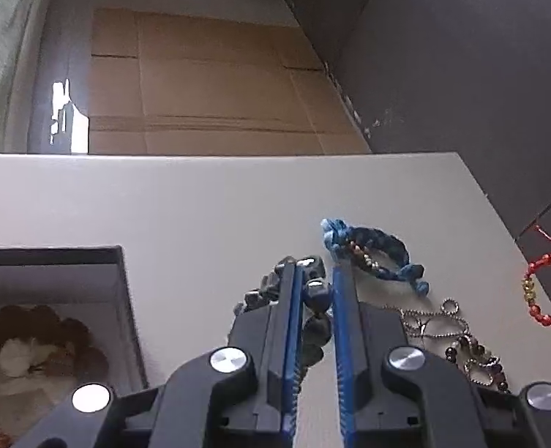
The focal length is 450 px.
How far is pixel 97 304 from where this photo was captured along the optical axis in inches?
9.05

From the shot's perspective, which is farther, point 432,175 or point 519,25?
point 519,25

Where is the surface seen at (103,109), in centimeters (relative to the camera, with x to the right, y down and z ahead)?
(-39.3, -24.5, 94.2)

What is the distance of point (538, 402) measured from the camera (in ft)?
0.21

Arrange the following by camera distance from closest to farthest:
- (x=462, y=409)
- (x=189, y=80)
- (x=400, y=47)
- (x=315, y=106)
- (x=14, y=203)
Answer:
1. (x=462, y=409)
2. (x=14, y=203)
3. (x=400, y=47)
4. (x=189, y=80)
5. (x=315, y=106)

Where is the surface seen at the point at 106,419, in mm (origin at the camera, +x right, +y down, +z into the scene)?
(-30, 35, 70)

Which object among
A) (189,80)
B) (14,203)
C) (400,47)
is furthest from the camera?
(189,80)

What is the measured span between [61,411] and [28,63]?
72.6 centimetres

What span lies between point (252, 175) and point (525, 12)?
0.67 m

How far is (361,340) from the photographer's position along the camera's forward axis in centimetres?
9.0

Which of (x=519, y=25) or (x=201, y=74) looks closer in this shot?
(x=519, y=25)

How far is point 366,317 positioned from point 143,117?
0.96 m

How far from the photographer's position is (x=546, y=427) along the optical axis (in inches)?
2.26

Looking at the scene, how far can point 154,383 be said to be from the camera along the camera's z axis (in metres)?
0.23

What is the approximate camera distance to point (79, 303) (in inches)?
8.86

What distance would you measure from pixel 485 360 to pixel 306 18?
1.34 metres

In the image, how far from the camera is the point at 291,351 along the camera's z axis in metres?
0.09

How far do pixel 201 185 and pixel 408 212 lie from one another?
6.93 inches

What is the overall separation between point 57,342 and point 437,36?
37.23 inches

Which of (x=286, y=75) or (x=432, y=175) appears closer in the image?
(x=432, y=175)

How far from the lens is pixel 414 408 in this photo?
7.3 cm

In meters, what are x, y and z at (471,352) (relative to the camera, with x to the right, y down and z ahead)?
(0.142, 0.100, 0.304)

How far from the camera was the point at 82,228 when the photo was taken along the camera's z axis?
27.2 cm
